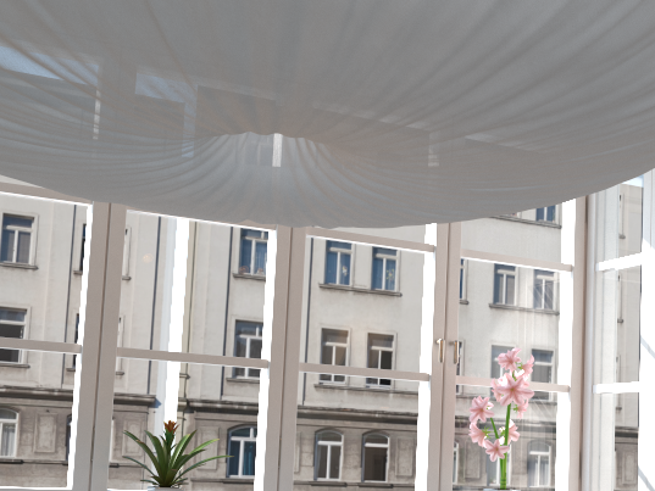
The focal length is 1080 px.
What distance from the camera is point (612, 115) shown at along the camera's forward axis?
54.6 inches

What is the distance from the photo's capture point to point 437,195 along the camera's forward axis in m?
1.70

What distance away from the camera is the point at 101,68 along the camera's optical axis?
4.16 ft

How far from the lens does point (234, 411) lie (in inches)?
2117

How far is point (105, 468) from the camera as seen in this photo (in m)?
3.76

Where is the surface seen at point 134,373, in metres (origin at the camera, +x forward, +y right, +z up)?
(56.49, -9.99, -6.68)

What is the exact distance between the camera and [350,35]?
3.84ft

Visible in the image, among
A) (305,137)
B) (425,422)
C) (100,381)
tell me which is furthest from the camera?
(425,422)

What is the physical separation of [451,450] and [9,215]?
184ft

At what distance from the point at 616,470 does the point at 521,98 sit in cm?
5036

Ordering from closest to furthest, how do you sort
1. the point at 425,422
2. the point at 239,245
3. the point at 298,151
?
1. the point at 298,151
2. the point at 425,422
3. the point at 239,245

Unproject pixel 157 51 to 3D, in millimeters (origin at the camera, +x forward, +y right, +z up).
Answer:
(1227, -185, 211)

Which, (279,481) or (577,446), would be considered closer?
(279,481)

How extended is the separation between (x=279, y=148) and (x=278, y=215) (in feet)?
0.69

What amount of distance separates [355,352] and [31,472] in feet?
57.9

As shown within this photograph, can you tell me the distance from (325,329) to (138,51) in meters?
53.3

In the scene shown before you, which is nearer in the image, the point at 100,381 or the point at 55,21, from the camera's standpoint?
the point at 55,21

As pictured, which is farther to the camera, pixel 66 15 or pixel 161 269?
pixel 161 269

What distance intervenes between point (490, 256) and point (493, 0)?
346cm

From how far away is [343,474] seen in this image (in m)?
52.5

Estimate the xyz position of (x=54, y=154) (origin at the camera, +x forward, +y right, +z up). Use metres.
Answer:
(1.60, -0.39, 0.13)

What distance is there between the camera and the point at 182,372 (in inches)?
2139

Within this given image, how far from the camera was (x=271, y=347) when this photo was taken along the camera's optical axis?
4.07 metres
